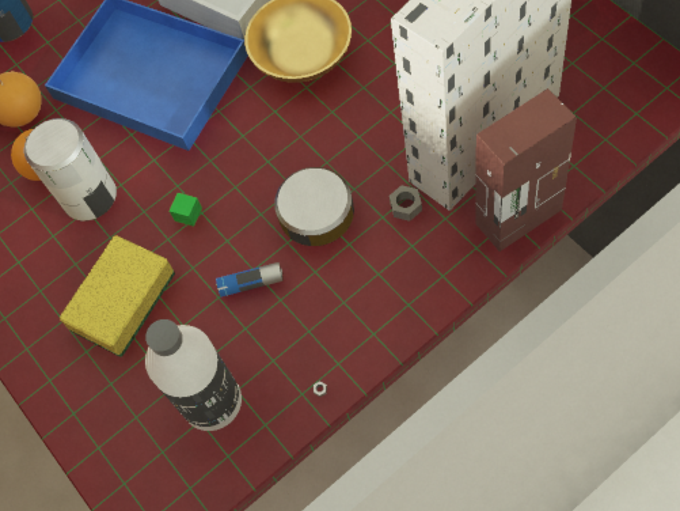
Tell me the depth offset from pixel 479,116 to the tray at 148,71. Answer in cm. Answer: 23
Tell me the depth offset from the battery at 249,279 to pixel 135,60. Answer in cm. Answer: 17
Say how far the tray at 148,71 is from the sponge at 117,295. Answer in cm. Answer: 32
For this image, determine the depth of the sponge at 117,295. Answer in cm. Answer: 109
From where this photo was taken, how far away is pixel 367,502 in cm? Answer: 65
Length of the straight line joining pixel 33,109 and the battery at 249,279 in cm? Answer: 36
